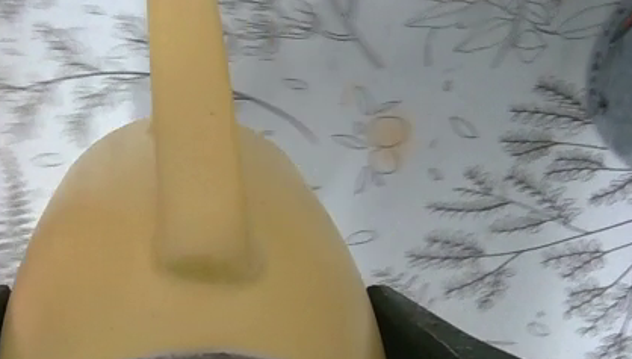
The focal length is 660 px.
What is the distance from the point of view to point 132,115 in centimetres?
23.6

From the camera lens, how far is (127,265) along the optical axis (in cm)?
9.3

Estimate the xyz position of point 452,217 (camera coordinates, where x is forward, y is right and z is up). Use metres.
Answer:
(0.237, 0.046, -0.013)

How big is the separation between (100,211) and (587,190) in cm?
17.5

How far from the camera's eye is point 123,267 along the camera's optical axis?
9.3 centimetres

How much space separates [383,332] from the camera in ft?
0.438

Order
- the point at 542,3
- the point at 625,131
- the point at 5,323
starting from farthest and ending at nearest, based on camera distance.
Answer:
the point at 542,3, the point at 625,131, the point at 5,323

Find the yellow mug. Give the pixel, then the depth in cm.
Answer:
(195, 288), 8.9 cm

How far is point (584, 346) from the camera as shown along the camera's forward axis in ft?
0.800

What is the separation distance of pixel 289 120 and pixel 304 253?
129mm

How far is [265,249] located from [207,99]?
0.026 meters

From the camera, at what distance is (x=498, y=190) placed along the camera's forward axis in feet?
0.766

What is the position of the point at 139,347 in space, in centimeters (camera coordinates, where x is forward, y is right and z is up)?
(8.2, -2.3, -2.2)

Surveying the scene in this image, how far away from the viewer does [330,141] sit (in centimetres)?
23.4

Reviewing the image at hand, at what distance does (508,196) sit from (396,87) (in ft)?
0.171

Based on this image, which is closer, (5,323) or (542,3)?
(5,323)

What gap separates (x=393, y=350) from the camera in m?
0.128

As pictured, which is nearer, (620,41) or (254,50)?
(620,41)
